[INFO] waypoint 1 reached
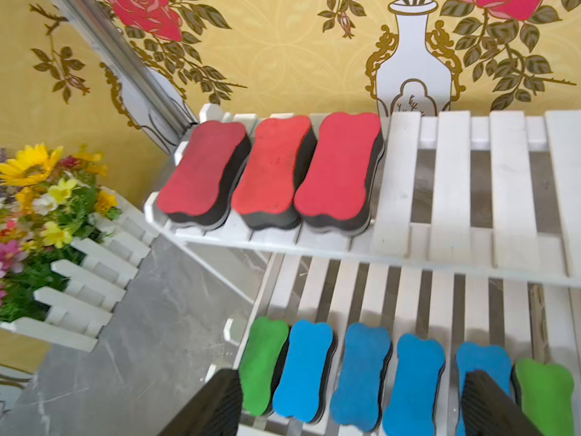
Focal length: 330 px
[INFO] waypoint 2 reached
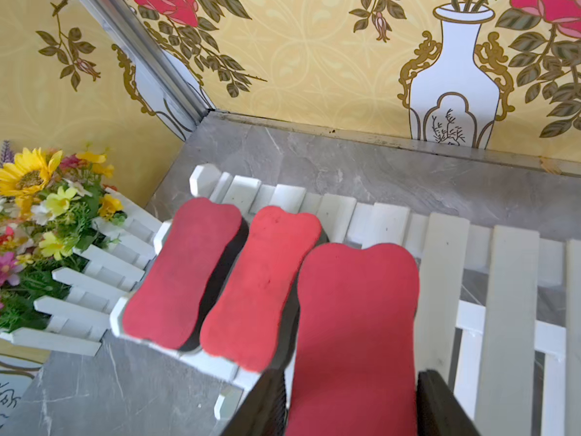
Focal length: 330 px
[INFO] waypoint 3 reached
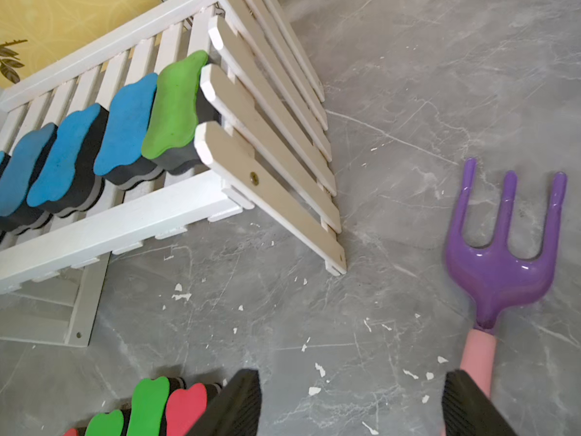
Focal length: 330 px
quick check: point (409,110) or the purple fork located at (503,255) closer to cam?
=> The purple fork located at (503,255)
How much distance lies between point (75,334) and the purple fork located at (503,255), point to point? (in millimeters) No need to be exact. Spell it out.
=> Four hundred five millimetres
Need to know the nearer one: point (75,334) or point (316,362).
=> Point (316,362)
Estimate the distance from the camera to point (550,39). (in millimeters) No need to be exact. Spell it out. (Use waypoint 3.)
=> Two hundred sixty-one millimetres
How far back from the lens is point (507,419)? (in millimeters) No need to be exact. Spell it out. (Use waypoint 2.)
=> One hundred fourteen millimetres
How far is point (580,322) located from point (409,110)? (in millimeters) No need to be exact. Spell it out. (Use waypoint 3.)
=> Two hundred twelve millimetres
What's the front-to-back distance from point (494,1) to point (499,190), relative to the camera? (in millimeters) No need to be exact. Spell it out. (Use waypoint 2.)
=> One hundred twenty-two millimetres
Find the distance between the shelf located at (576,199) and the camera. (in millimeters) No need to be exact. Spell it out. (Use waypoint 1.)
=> One hundred forty-two millimetres
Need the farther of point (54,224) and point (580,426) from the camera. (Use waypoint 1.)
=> Point (54,224)
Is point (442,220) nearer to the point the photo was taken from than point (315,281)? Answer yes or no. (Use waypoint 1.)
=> Yes
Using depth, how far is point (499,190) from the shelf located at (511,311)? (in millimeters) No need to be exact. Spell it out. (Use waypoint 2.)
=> Three hundred seventy-four millimetres
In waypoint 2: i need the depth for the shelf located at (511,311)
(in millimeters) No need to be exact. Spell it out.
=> One hundred twenty-seven millimetres
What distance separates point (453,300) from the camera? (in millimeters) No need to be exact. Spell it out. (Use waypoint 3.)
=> Two hundred twenty-seven millimetres
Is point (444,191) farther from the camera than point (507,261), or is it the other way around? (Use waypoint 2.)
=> Point (444,191)
